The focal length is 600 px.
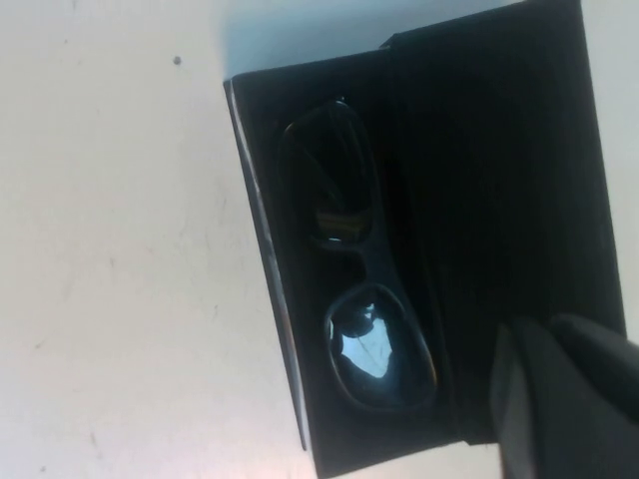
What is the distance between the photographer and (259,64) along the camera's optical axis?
0.266 meters

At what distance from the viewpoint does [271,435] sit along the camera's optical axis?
0.908 feet

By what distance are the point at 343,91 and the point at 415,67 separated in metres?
0.030

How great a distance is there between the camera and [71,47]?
0.254 m

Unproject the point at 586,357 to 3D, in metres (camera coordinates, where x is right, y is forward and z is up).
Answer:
(0.038, 0.086, -0.015)

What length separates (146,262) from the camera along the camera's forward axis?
26.4 centimetres

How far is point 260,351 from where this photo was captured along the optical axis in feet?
0.896

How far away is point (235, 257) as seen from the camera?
269 millimetres

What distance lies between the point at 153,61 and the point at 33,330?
12.5cm

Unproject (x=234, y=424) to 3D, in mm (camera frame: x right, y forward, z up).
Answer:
(-38, 273, -77)

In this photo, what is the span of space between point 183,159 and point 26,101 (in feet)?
0.221

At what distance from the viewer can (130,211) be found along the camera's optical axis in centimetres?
26.2

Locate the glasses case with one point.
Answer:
(479, 200)

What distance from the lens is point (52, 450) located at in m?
0.262

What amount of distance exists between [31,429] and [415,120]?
208mm
